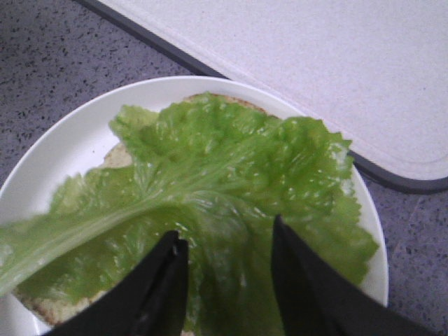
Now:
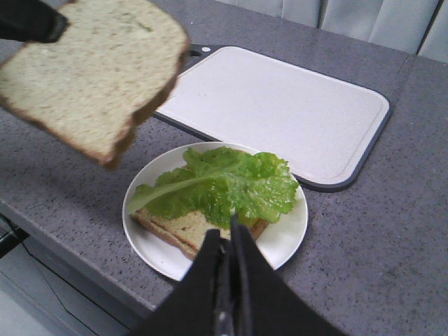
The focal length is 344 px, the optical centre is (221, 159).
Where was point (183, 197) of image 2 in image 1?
[102, 250]
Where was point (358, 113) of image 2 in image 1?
out of view
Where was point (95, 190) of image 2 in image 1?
out of view
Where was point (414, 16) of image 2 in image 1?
out of view
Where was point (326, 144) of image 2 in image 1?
[423, 74]
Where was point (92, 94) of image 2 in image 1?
out of view
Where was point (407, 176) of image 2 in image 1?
out of view
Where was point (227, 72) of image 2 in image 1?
out of view
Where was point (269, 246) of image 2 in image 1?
out of view
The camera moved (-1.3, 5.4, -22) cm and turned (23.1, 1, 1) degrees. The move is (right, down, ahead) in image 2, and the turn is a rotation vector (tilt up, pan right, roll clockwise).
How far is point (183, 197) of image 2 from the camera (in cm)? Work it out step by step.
Match in image 1: (102, 250)
Lens distortion: small
Corrected for the turn = (102, 250) rotated by (-23.1, -1, -1) degrees = (70, 431)
Parallax in y = 431 − 197 = 234 px
Pixels from centre = 431 − 159 = 272 px
Depth = (focal length × move down − pixels from centre × move ahead) / parallax = (344 × 5.4 − 272 × (-22)) / 234 = (1857.6 − (-5984)) / 234 = 7841.6 / 234 = 33.5 cm
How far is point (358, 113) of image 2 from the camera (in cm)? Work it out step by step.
Match in image 1: out of view, so can't triangulate
Depth by eye ≈ 49.6 cm
